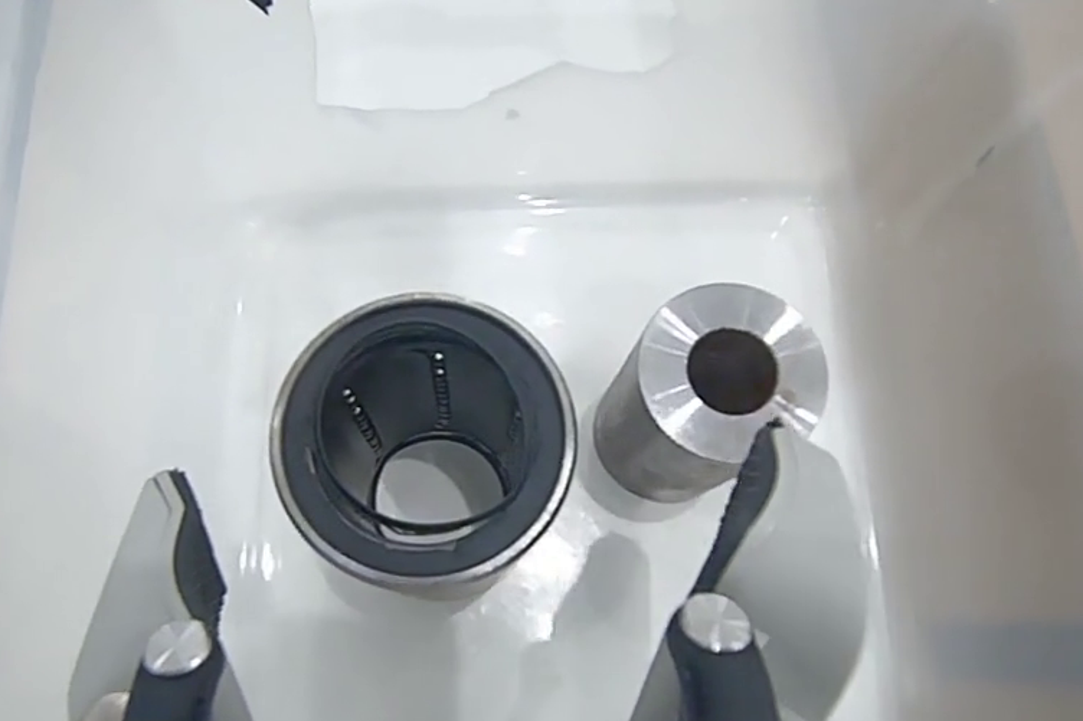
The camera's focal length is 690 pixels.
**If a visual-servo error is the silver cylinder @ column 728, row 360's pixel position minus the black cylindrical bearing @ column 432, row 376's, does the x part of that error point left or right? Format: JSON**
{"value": "right"}

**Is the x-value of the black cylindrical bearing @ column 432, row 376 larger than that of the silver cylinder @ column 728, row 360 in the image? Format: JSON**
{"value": "no"}

